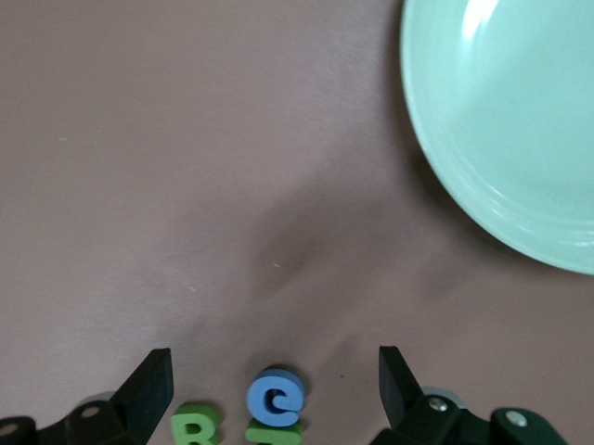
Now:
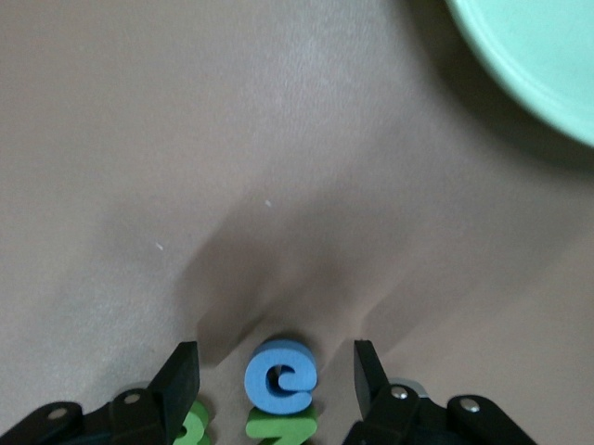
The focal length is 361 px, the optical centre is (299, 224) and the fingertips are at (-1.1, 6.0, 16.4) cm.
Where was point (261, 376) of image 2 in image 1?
[260, 395]
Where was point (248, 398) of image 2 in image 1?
[248, 410]
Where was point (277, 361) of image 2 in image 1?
[274, 385]
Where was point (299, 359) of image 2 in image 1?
[290, 386]
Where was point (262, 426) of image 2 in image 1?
[258, 434]
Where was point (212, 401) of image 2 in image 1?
[221, 408]
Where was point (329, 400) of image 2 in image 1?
[312, 419]
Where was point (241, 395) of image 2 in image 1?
[244, 407]
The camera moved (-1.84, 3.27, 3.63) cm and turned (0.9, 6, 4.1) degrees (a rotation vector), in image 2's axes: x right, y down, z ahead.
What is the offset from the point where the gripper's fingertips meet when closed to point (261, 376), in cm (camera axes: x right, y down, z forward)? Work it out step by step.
Same point in image 1: (260, 395)
Lens distortion: small
Corrected for the turn = (260, 395) rotated by (-0.9, -6, -4.1) degrees = (234, 408)
Shift in y = 408 − 376 = 32 px
Pixels from centre = 408 − 224 = 184 px
Depth = (focal length × move down − pixels from centre × move ahead) ÷ shift = (361 × 3.27 − 184 × 3.63) ÷ 32 = (1180.47 − 667.92) ÷ 32 = 512.55 ÷ 32 = 16.0 cm
Right of the camera = (x − centre x) × depth ÷ focal length = (261 − 299) × 16.0 ÷ 361 = -1.7 cm
Down from the camera = (y − centre y) × depth ÷ focal length = (376 − 224) × 16.0 ÷ 361 = 6.7 cm
Offset = (right, down, depth) − fingertips = (-1.7, 6.7, 16.0) − (-1.1, 6.0, 16.4) = (-0.6, 0.7, -0.4) cm
Between the fingers? yes
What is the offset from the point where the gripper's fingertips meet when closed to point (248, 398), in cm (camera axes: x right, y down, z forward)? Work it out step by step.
Same point in image 1: (248, 410)
Lens distortion: small
Corrected for the turn = (248, 410) rotated by (-0.9, -6, -4.1) degrees = (222, 425)
Shift in y = 425 − 398 = 27 px
Pixels from centre = 425 − 224 = 201 px
Depth = (focal length × move down − pixels from centre × move ahead) ÷ shift = (361 × 3.27 − 201 × 3.63) ÷ 27 = (1180.47 − 729.63) ÷ 27 = 450.84 ÷ 27 = 16.7 cm
Right of the camera ≈ -2.4 cm
Down from the camera ≈ 8.2 cm
Offset = (right, down, depth) − fingertips = (-2.4, 8.2, 16.7) − (-1.1, 6.0, 16.4) = (-1.3, 2.2, 0.3) cm
Between the fingers? no
